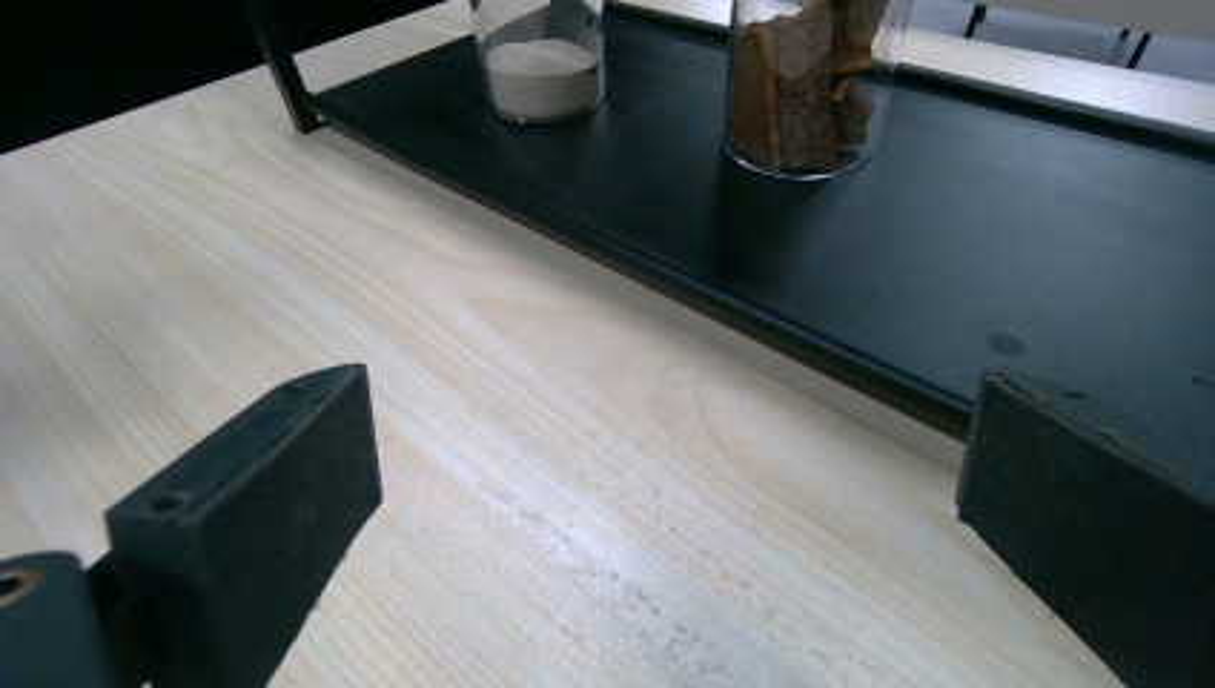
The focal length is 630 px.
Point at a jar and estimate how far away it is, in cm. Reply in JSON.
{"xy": [815, 47], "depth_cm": 21.5}
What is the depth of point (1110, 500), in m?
0.067
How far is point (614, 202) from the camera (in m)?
0.246
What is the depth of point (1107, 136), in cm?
26.0
